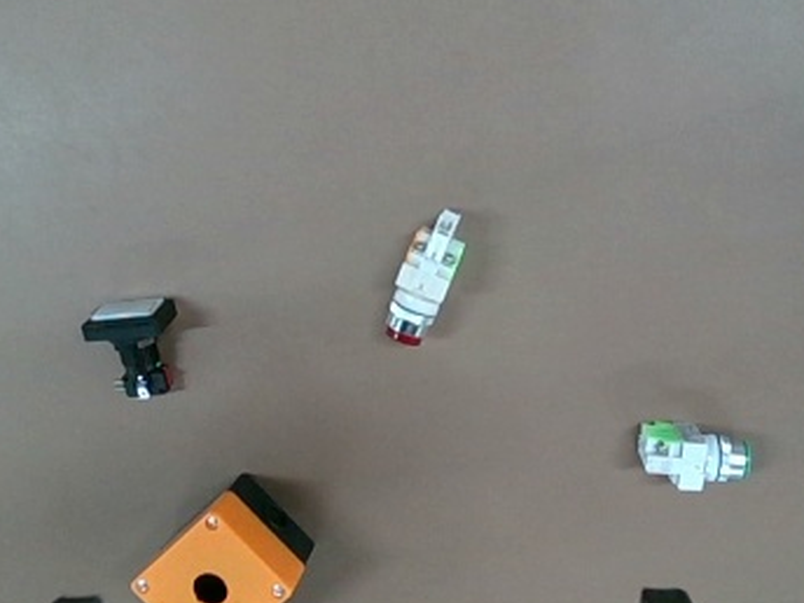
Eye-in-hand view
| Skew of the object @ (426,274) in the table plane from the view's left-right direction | 69° |
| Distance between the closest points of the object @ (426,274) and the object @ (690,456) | 142 mm |
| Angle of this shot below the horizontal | 75° |
